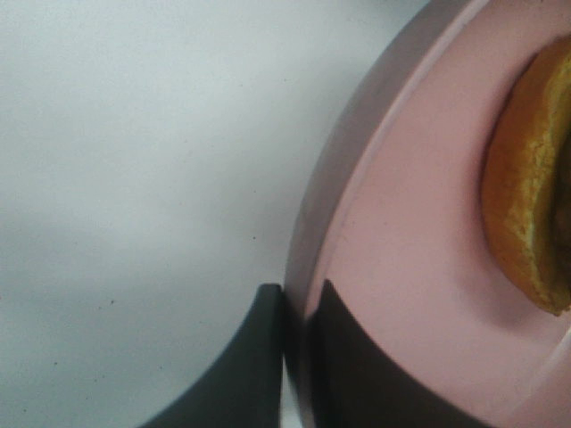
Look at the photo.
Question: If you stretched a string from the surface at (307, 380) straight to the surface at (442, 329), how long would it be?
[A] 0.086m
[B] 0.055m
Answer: [A]

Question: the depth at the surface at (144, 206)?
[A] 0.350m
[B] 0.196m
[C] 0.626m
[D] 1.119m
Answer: [B]

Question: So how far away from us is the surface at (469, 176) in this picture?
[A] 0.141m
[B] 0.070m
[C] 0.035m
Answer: [A]

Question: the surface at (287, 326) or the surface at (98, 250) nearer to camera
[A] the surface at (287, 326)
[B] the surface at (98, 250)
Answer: [A]

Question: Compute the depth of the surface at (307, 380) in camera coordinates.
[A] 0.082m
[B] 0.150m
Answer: [A]

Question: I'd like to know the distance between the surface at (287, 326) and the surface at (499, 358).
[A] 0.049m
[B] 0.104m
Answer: [B]

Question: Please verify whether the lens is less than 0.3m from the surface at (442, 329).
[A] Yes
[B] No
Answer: [A]

